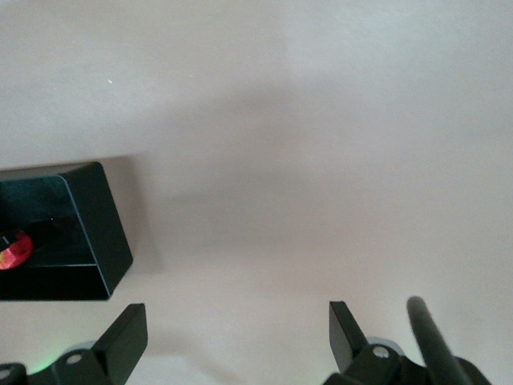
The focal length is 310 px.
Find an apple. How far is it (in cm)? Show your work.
Position in the image: (18, 252)
Endpoints: (8, 269), (25, 233)
Apparent size = √((25 − 8)² + (269 − 233)²) = 40 px
Physical size ≈ 7.3 cm
Distance = focal length × physical size ÷ apparent size = 310 × 7.3 ÷ 40 = 56.6 cm
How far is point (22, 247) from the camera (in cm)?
60.4
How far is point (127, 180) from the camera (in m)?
0.582
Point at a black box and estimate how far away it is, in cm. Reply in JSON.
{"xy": [61, 204], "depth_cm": 59.6}
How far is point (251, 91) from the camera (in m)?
0.484
